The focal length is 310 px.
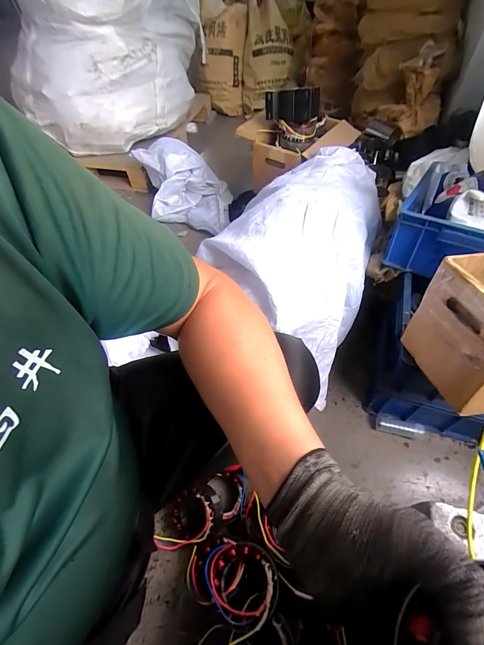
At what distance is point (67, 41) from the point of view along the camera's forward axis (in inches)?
47.93

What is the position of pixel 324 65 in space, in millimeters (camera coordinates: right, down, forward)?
(448, -1389, 1696)

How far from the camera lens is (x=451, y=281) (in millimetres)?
515

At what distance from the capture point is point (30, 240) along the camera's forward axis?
7.64 inches

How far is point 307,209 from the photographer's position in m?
0.710

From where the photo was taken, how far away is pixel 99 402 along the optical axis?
28.2cm

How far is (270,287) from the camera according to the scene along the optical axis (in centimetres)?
65.1

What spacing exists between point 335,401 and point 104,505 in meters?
0.698

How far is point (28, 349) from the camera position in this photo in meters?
0.215

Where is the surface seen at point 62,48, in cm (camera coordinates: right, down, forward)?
(-71.8, -109.3, 125.3)

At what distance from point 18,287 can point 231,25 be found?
6.972 ft

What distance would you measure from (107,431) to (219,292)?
178 mm

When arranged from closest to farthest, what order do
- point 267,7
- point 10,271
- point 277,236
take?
point 10,271 < point 277,236 < point 267,7

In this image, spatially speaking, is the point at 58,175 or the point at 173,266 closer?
the point at 58,175

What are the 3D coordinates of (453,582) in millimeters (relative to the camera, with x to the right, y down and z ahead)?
(108, 133, 160)

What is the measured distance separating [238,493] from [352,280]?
0.554m

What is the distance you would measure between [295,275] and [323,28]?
182.0 cm

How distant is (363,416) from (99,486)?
0.728 metres

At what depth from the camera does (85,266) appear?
0.230 meters

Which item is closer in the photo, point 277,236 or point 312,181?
point 277,236

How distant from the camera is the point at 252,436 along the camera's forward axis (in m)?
0.264

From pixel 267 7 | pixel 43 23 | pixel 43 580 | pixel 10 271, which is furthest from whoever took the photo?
pixel 267 7

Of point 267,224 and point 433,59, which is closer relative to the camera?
point 267,224
